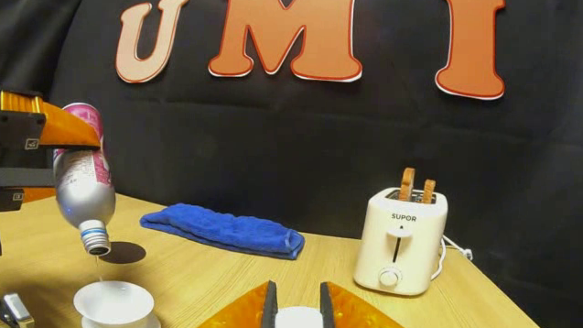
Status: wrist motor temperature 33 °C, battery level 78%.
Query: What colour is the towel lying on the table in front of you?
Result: Bright blue
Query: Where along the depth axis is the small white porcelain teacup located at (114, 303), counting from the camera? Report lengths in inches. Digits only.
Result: 8.8
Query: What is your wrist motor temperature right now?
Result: My wrist motor temperature is 33 °C.
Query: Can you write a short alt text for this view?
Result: A robot gripper tips a bottle over a white cup on a wooden table, with a towel and a toaster nearby.
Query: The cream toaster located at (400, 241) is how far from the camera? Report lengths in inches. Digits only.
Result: 14.8
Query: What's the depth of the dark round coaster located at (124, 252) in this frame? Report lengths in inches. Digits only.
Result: 18.1
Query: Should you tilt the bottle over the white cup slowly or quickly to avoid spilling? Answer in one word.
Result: Slowly
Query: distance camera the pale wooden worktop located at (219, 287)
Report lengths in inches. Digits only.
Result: 16.0
